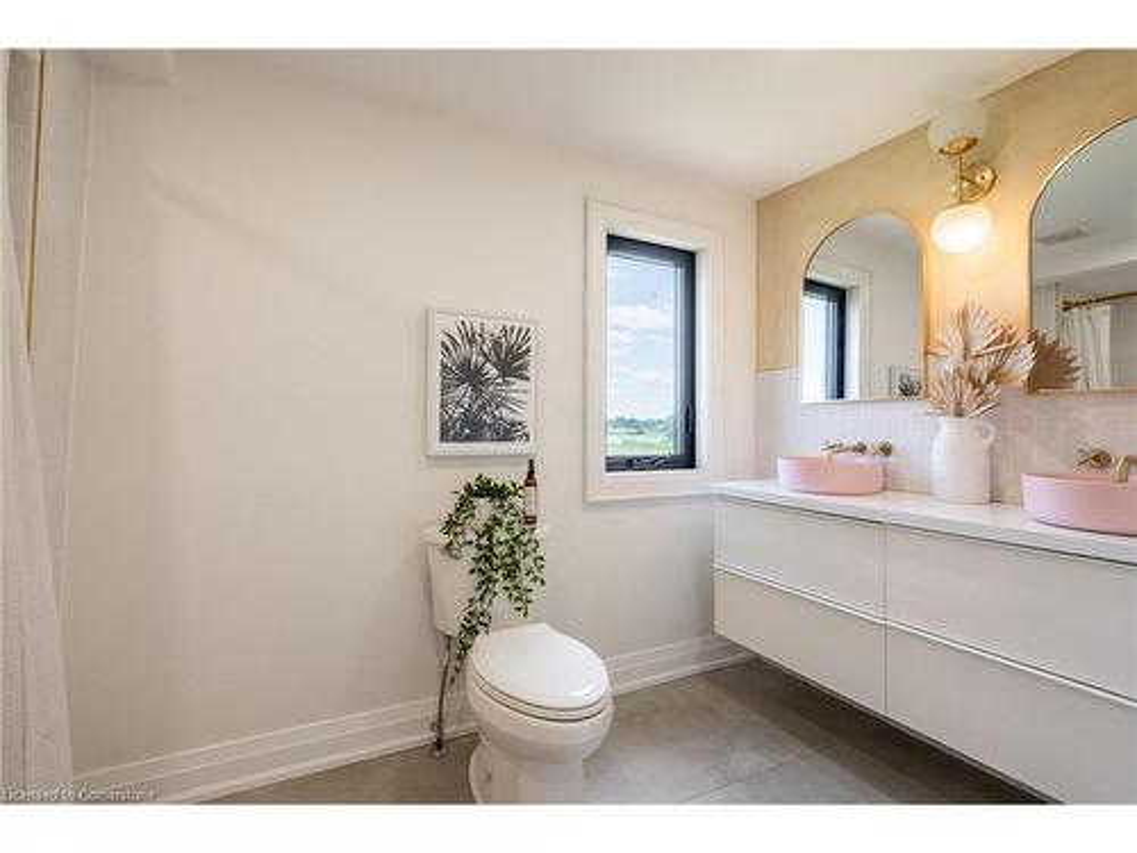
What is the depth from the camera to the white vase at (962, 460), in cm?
168.6
